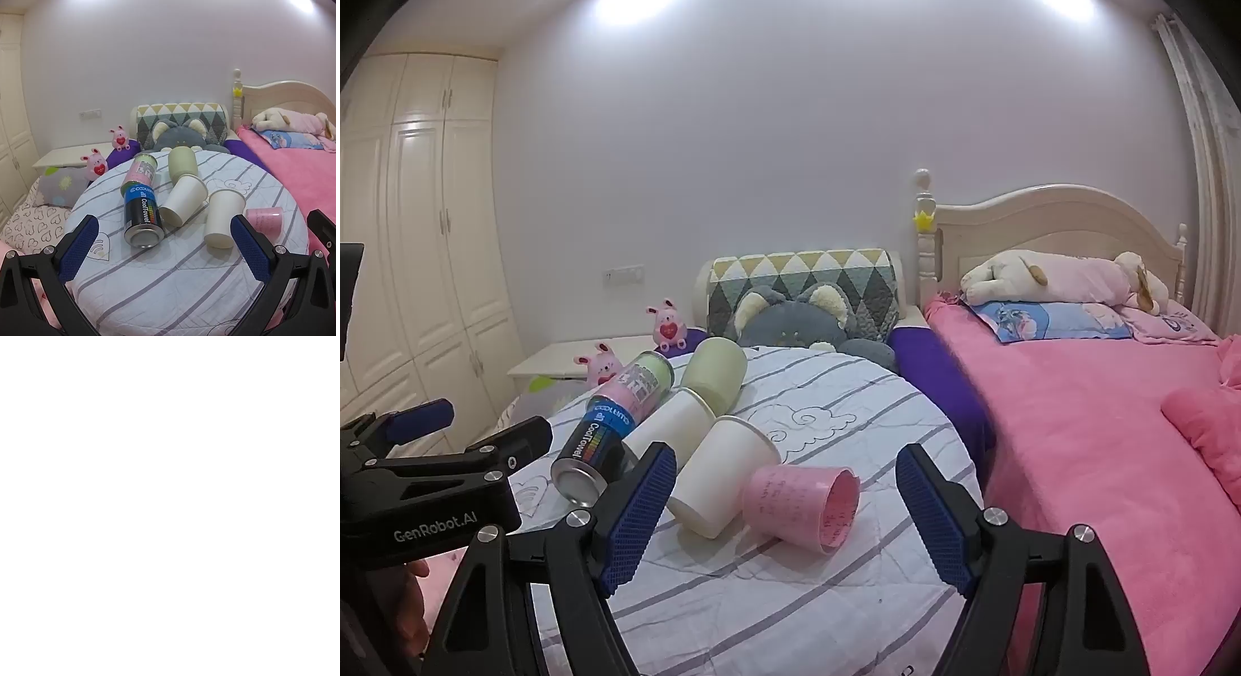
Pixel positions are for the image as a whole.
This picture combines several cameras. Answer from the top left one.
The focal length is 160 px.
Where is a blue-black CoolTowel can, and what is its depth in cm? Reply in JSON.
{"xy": [142, 214], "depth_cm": 23.9}
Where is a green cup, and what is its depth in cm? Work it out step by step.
Pixel: (183, 164)
Edges: (168, 168), (196, 161)
Size in the image = √((196 − 168)² + (168 − 161)²) = 29 px
True size ≈ 7.2 cm
Depth = focal length × true size / size in the image = 160 × 7.2 / 29 = 39.7 cm
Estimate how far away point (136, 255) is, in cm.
23.3
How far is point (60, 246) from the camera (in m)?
0.067
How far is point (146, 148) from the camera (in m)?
1.117
